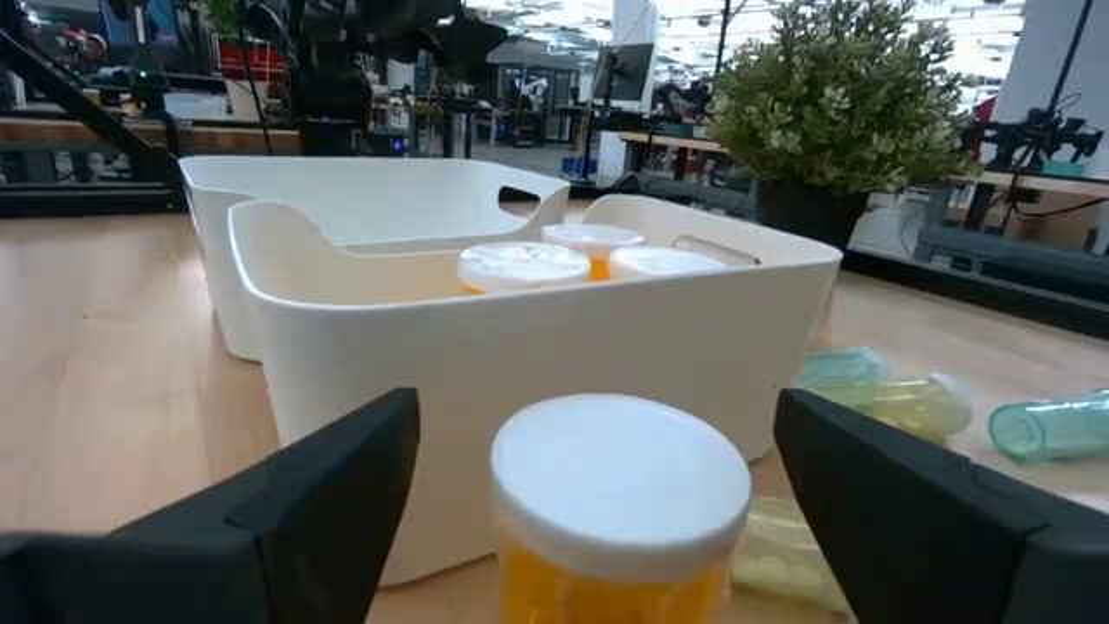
Question: How broad is the white cap at (621, 477)? No need to be exact.
Answer: roughly 4 cm

Question: Ranking the white cap at (621, 477) and the white-capped orange bottle at (595, 240) by distance from the camera, which comes out farther?
Answer: the white-capped orange bottle

